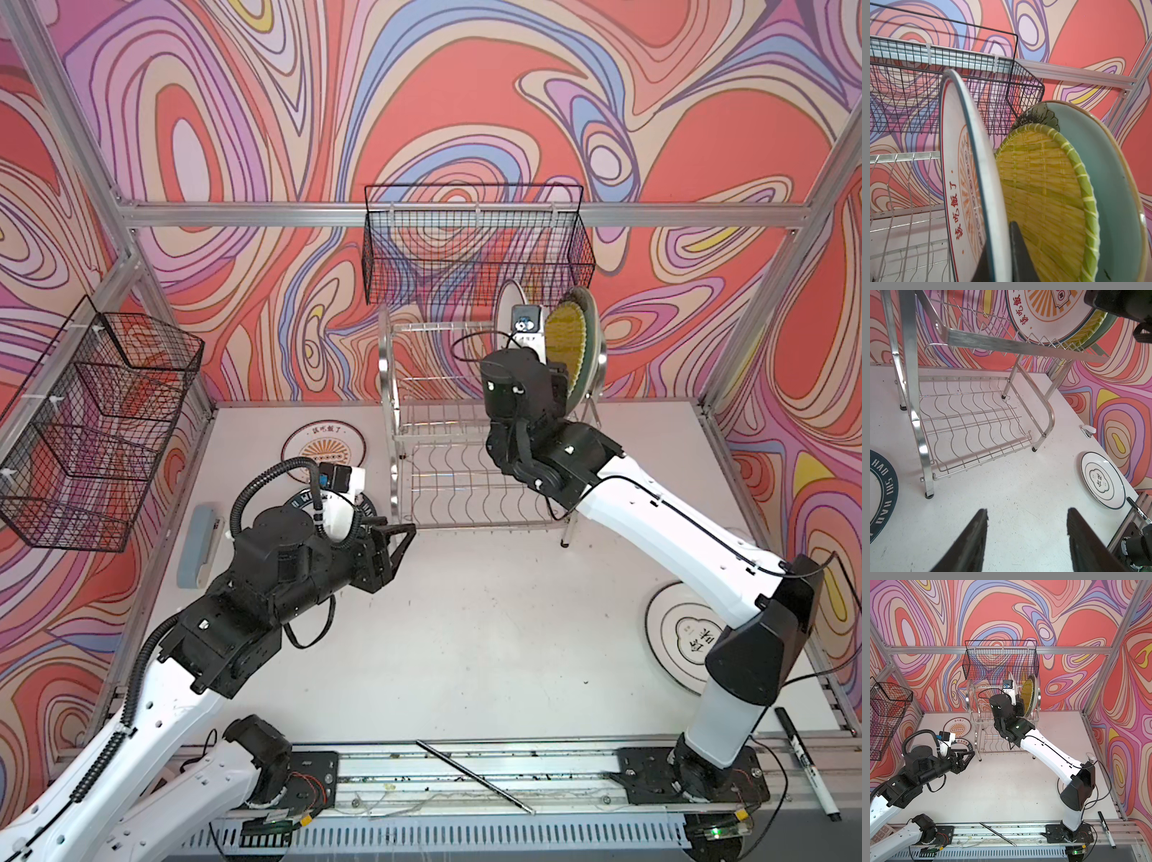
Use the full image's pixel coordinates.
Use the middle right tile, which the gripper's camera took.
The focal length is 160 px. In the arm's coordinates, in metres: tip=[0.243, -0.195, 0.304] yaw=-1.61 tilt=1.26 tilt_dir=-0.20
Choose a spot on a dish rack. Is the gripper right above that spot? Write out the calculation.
Dish rack: at (908, 351)
Going straight down, the gripper lands at: (953, 567)
Offset right in the image ~ -0.128 m
Offset up in the image ~ 0.146 m
Image right, in the arm's axes = (cos(yaw), sin(yaw)) = (cos(-1.61), sin(-1.61)) = (-0.039, -0.999)
Image up, in the arm's axes = (-sin(yaw), cos(yaw)) = (0.999, -0.039)
Move = offset right * image right + offset up * image up = -0.128 * (-0.039, -0.999) + 0.146 * (0.999, -0.039) = (0.151, 0.122) m
Target = tip + move = (0.243, -0.195) + (0.151, 0.122) = (0.394, -0.073) m
Distance to move = sqrt(0.151**2 + 0.122**2) = 0.194 m
Lined up (within 0.02 m)? 0.194 >= 0.02, so no
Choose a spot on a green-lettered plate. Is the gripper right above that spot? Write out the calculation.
Green-lettered plate: at (883, 485)
Going straight down, the gripper lands at: (953, 567)
Offset right in the image ~ -0.158 m
Offset up in the image ~ 0.106 m
Image right, in the arm's axes = (cos(yaw), sin(yaw)) = (cos(-1.61), sin(-1.61)) = (-0.039, -0.999)
Image up, in the arm's axes = (-sin(yaw), cos(yaw)) = (0.999, -0.039)
Move = offset right * image right + offset up * image up = -0.158 * (-0.039, -0.999) + 0.106 * (0.999, -0.039) = (0.112, 0.154) m
Target = tip + move = (0.243, -0.195) + (0.112, 0.154) = (0.355, -0.041) m
Distance to move = sqrt(0.112**2 + 0.154**2) = 0.190 m
Lined up (within 0.02 m)? 0.190 >= 0.02, so no
